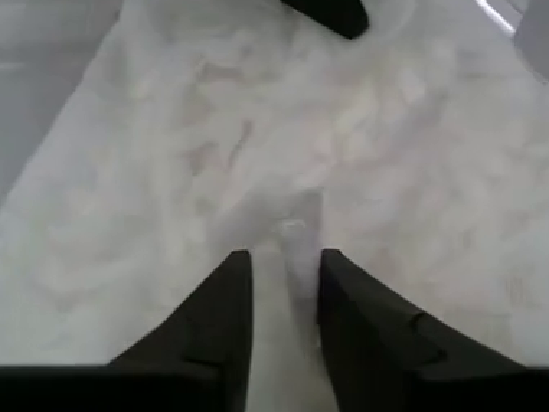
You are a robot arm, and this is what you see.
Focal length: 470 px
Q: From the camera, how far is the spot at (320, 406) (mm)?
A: It's 122 millimetres away.
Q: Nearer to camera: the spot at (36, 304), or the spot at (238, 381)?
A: the spot at (238, 381)
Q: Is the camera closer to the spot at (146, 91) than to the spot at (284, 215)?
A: No
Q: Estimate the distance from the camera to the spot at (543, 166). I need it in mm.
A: 168 millimetres from the camera.
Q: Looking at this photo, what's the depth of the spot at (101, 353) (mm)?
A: The depth is 125 millimetres.
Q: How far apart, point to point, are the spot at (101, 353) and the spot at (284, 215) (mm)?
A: ~69 millimetres
